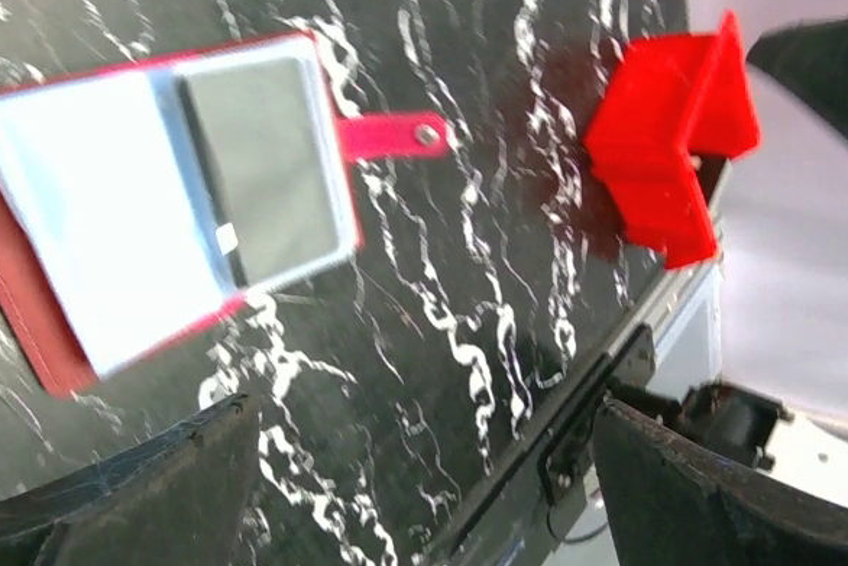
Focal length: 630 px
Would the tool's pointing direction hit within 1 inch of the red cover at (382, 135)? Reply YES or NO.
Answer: NO.
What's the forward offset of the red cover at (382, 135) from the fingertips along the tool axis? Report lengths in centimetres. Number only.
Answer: 19.8
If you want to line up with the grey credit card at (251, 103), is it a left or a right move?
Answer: left
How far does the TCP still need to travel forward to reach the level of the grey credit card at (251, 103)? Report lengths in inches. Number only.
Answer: 5.8
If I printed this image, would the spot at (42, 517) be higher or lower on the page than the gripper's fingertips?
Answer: Lower.
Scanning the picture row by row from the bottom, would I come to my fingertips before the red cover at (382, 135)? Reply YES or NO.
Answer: YES.
